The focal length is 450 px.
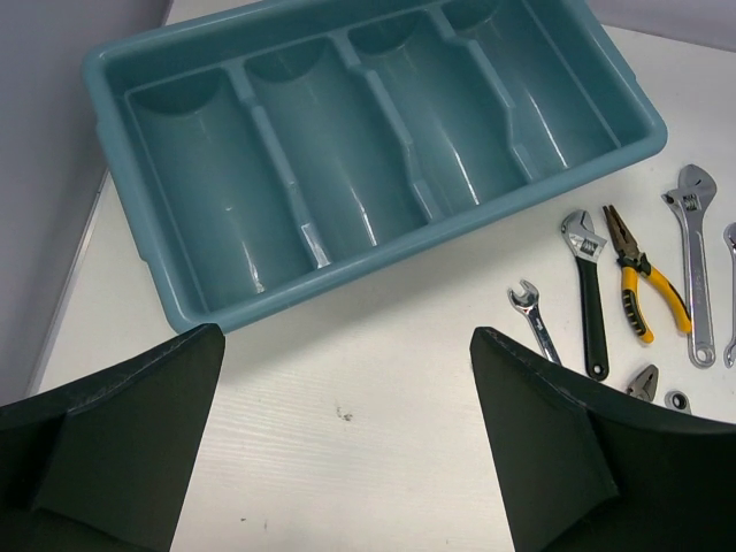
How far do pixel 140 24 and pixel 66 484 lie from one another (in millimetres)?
619

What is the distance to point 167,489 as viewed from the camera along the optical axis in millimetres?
108

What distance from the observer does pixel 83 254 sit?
44.9cm

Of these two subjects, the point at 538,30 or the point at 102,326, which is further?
the point at 538,30

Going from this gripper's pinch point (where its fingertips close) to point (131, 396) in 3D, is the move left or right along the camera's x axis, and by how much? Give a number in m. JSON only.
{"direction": "left", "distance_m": 0.042}

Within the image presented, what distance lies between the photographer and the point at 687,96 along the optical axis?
0.58m

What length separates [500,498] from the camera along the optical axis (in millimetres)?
422

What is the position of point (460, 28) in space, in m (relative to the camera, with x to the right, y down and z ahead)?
(0.116, -0.305, 0.532)

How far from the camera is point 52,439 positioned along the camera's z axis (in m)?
0.07

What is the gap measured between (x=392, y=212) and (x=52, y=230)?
1.129 ft

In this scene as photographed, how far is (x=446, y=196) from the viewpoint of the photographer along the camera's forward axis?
49.0 centimetres

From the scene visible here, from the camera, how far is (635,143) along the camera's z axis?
440 mm

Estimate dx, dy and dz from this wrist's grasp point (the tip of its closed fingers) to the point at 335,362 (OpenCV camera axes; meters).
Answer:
(-0.022, 0.061, 0.293)

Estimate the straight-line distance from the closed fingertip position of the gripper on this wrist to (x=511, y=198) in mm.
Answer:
303

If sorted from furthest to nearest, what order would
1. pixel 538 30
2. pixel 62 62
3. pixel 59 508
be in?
pixel 538 30 > pixel 62 62 > pixel 59 508

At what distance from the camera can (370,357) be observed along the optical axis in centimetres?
44.8

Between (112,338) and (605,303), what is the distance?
511mm

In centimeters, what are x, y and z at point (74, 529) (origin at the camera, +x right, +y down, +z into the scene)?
(-4.9, 4.2, 7.5)

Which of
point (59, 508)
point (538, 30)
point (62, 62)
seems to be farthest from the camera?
point (538, 30)

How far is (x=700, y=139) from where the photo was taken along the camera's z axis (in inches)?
22.09

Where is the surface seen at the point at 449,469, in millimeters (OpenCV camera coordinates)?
(81, 177, 425)

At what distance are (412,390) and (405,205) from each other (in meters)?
0.19

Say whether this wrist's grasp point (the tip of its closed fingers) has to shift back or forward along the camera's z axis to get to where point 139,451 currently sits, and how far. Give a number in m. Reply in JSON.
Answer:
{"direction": "back", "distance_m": 0.055}

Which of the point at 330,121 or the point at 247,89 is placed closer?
the point at 247,89

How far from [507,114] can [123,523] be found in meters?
0.47

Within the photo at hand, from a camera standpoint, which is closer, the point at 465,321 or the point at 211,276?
the point at 211,276
